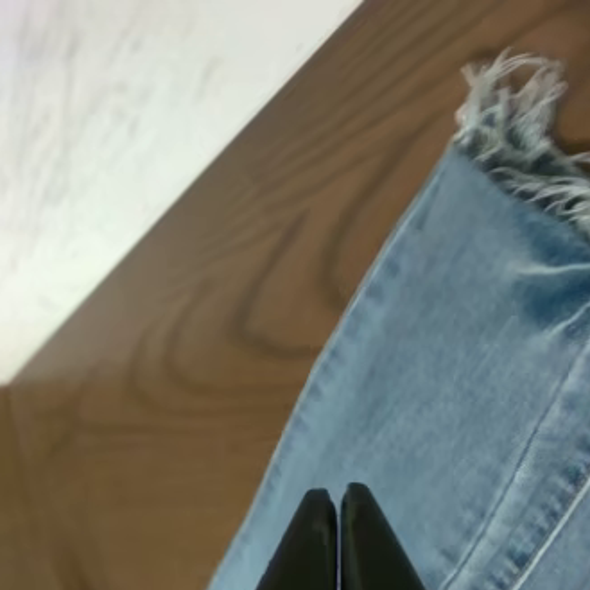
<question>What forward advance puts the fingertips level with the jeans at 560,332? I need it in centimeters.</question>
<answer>Roughly 11.1 centimeters ahead of the tips.</answer>
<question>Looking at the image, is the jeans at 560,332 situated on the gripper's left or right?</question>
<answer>That's right.</answer>
